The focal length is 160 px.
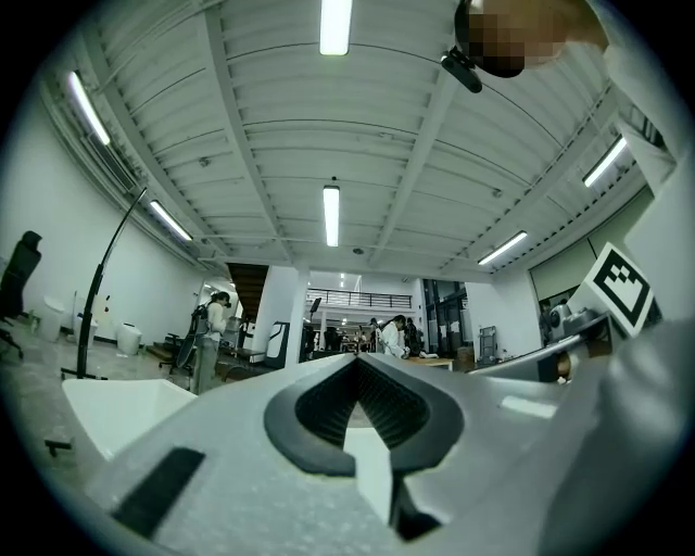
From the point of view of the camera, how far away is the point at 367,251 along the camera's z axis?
3.449 meters

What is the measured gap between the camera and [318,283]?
6.323 metres

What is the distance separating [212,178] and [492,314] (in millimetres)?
7004

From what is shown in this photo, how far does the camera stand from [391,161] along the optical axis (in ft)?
5.207

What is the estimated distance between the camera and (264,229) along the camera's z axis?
2.859 meters

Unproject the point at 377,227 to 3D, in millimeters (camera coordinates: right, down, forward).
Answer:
(448, -832, 2681)

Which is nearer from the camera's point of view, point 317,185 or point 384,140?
point 384,140

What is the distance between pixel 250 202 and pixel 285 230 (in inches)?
31.59

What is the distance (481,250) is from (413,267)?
1600mm

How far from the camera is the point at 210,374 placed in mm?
1557

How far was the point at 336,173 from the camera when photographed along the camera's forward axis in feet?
5.842

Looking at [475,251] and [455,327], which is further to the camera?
[455,327]

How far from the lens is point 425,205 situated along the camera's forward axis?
214.5cm

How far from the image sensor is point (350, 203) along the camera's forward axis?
222.7cm

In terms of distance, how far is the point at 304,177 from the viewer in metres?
1.840

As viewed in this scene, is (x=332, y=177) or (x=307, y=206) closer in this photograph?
(x=332, y=177)

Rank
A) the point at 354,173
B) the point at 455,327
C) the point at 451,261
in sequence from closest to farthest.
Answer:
the point at 354,173 → the point at 451,261 → the point at 455,327

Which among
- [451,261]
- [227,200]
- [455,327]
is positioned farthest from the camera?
[455,327]

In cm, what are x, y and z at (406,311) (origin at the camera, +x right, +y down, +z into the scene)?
(225.0, 139.1, 633.7)

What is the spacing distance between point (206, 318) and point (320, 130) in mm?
2571

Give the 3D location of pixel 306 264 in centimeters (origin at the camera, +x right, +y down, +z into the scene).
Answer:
(-99.6, -27.8, 363.2)

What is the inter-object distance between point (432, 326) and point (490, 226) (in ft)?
17.562

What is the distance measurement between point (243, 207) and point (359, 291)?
16.137ft
